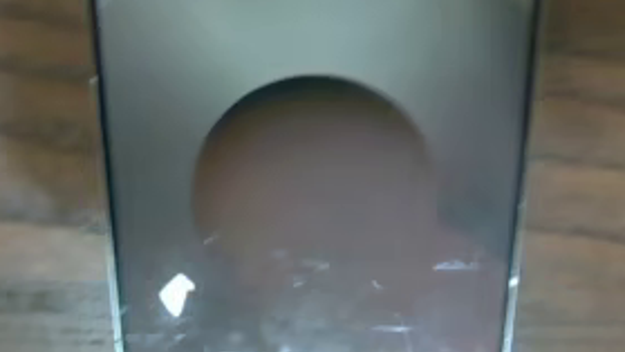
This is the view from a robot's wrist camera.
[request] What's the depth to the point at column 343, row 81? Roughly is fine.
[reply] 13 cm
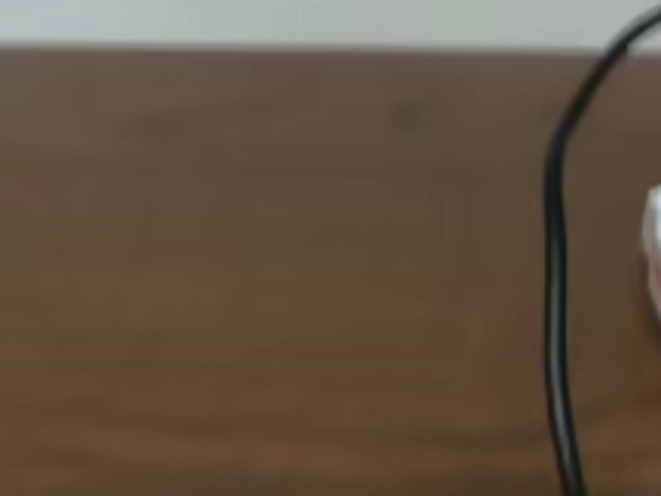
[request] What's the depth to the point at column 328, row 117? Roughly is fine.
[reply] 54 cm
